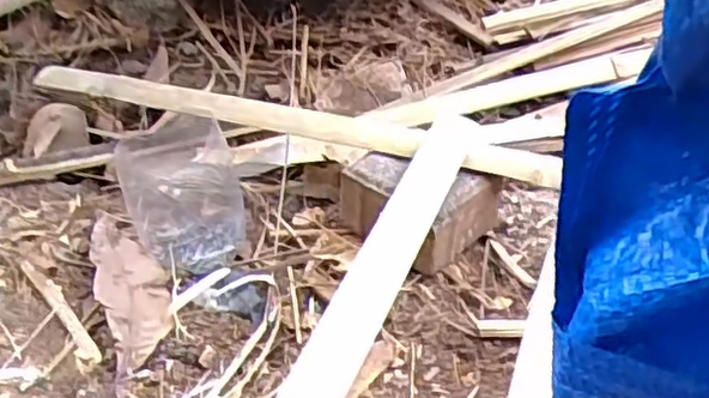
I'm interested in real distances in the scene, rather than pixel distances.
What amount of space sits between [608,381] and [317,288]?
0.388 meters

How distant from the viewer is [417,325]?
548mm

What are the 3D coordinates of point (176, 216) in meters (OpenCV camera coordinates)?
(-0.150, 0.015, 0.633)

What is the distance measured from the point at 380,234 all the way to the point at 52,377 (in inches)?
9.56

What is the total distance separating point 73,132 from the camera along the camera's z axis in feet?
2.389

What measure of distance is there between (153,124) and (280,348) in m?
0.331

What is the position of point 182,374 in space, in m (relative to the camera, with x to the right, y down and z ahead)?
(-0.117, 0.119, 0.511)

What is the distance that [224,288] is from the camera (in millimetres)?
565

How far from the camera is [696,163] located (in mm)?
197

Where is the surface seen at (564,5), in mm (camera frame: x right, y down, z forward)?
(217, -200, 775)

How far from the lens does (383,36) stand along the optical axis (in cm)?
80.9

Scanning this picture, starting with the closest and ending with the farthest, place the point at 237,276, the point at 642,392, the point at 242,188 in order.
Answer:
the point at 642,392 < the point at 237,276 < the point at 242,188

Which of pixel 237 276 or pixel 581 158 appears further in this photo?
pixel 237 276

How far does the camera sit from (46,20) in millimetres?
816

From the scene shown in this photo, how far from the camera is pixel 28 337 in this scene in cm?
54.0

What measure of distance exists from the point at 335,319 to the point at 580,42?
1.497ft

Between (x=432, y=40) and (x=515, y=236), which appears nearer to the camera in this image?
(x=515, y=236)

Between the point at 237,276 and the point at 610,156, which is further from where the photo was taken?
the point at 237,276

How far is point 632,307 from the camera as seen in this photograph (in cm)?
19.0

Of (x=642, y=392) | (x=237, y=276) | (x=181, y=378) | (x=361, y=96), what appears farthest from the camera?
(x=361, y=96)

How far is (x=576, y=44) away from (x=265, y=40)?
12.68 inches

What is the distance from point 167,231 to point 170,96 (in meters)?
0.122

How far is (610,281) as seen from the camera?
19.8 cm
